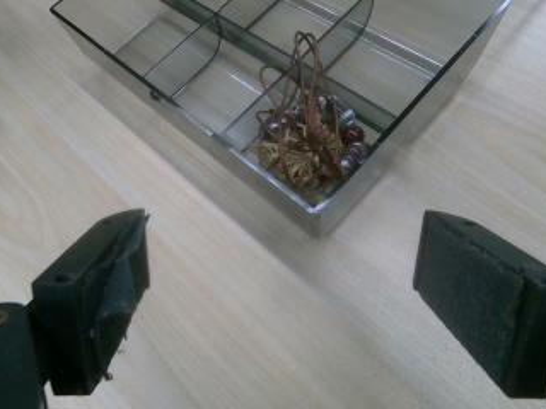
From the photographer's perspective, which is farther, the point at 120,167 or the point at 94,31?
the point at 94,31

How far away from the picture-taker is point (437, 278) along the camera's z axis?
93 mm

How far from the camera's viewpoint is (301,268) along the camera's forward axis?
0.167 metres

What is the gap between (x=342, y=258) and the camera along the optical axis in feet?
0.545

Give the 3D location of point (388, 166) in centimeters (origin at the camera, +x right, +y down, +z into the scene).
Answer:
(5.4, -1.8, 18.0)

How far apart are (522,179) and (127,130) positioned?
7.86 inches

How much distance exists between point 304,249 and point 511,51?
0.147 m

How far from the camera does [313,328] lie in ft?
0.514

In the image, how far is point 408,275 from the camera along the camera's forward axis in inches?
6.32

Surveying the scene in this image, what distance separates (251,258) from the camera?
0.561 ft

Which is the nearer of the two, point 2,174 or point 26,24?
point 2,174

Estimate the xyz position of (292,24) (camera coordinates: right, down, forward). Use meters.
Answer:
(0.011, -0.106, 0.220)

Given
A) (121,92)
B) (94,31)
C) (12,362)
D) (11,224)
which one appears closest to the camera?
(12,362)

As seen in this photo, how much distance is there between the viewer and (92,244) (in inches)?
2.90

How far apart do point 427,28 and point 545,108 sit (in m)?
0.071

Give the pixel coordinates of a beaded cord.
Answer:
(306, 142)

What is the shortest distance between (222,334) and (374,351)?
0.206 feet

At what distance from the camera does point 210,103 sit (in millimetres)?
206
